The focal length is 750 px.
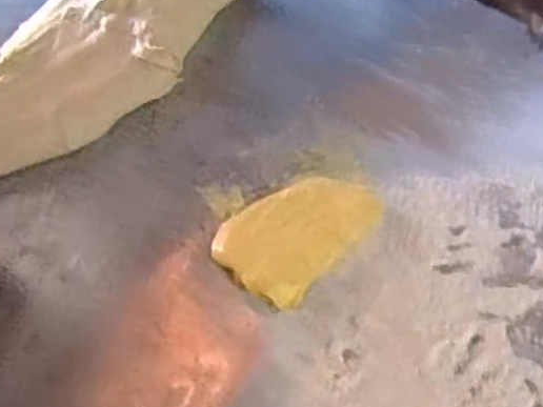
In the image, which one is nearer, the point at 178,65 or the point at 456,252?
the point at 456,252

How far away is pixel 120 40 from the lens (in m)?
0.750

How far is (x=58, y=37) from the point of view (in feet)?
2.470

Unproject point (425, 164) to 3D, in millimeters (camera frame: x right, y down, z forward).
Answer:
(139, -35, 673)

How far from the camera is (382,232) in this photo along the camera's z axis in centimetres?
62.8

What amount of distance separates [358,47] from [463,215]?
0.724ft

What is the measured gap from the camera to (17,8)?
0.874m

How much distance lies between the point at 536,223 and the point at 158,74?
380 millimetres

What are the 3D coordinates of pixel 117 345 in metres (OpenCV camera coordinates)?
(-0.124, 0.114, 0.603)

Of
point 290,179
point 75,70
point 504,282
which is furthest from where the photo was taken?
point 75,70

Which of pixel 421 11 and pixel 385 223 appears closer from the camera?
pixel 385 223

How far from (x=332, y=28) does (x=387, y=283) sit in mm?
305

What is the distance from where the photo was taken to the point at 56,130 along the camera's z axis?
27.97 inches

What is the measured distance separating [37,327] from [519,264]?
1.298ft

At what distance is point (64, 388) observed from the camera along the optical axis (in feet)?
1.929

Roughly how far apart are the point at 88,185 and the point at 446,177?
324mm

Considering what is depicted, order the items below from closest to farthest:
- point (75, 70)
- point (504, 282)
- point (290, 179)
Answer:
point (504, 282)
point (290, 179)
point (75, 70)

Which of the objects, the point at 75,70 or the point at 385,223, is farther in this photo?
the point at 75,70

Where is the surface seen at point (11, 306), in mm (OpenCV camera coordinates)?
(-214, 85, 621)

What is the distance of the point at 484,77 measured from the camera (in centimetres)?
72.4

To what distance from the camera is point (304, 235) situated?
0.630 meters

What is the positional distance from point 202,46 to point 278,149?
6.59 inches

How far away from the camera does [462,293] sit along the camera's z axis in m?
0.592
